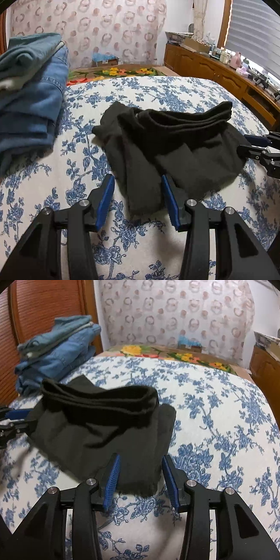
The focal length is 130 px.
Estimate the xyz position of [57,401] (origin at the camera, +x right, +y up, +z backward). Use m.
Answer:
(-0.114, 0.027, -0.157)

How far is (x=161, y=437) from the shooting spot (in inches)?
5.77

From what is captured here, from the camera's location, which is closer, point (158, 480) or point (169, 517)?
point (169, 517)

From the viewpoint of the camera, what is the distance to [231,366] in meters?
0.970

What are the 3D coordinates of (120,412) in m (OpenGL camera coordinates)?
(-0.022, 0.008, -0.145)

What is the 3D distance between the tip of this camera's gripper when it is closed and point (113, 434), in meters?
0.044

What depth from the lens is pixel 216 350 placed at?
4.934 feet

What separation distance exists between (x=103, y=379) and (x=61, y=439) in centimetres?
17.4

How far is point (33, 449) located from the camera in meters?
0.158

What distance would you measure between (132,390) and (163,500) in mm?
117

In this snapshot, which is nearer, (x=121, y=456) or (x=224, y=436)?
(x=121, y=456)

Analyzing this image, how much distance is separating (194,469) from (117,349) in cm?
136.9

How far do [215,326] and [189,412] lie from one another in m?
1.934

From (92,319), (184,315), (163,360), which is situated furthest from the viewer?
(92,319)

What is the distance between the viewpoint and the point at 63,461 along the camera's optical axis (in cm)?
13.2

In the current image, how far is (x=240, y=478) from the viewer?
0.366ft

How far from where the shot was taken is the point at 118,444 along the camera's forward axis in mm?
144

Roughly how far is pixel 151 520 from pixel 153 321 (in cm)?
212.3

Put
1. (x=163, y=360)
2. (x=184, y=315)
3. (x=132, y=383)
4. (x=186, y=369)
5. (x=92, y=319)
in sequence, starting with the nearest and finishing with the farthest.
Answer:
(x=132, y=383), (x=186, y=369), (x=163, y=360), (x=184, y=315), (x=92, y=319)

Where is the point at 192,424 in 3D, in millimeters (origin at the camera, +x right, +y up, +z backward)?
(72, -6, -173)

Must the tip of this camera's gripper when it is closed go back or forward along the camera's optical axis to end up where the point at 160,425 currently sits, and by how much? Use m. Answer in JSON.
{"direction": "forward", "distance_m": 0.027}

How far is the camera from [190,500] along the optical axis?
63mm

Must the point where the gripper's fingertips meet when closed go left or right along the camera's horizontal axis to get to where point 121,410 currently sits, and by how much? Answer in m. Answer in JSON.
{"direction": "left", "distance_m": 0.021}

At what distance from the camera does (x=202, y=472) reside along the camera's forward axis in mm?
126

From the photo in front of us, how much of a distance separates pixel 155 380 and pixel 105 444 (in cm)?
16.7

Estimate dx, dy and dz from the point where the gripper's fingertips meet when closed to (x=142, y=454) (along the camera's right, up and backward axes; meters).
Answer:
(0.001, 0.005, -0.001)

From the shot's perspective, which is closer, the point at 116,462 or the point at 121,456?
the point at 116,462
